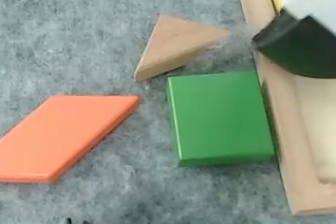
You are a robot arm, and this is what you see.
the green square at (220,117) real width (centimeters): 3.3
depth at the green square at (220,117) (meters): 0.154
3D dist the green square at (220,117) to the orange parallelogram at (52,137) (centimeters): 6.1
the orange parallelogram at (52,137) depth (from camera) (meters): 0.157
